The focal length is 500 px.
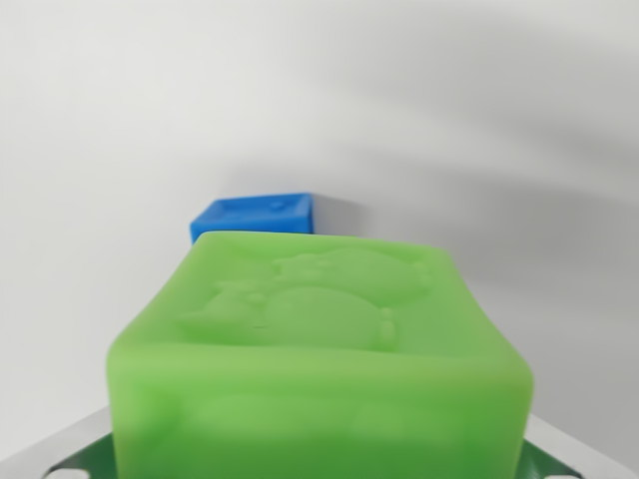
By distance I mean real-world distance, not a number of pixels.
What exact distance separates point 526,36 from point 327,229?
0.460ft

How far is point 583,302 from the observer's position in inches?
11.54

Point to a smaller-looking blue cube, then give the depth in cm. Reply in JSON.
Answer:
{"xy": [255, 217], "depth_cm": 24.1}

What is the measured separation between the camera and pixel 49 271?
0.294 m

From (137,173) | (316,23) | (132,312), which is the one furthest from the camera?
(132,312)

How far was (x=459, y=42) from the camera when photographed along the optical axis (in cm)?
25.4

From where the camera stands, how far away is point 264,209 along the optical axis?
262mm

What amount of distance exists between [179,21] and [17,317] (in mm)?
196

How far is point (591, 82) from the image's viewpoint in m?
0.258

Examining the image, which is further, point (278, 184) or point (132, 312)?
point (132, 312)

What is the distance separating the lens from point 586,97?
0.854ft

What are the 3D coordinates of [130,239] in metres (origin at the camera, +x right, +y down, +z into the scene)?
(-0.111, -0.001, 0.287)

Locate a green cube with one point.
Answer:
(320, 370)

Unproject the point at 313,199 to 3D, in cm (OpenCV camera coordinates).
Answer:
(-0.8, -2.3, 27.9)

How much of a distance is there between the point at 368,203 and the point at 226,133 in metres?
0.085

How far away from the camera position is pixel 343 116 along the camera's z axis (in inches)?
10.45

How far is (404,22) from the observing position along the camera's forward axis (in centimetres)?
25.2

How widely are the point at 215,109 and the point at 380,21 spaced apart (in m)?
0.095

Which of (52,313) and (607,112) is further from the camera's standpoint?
(52,313)
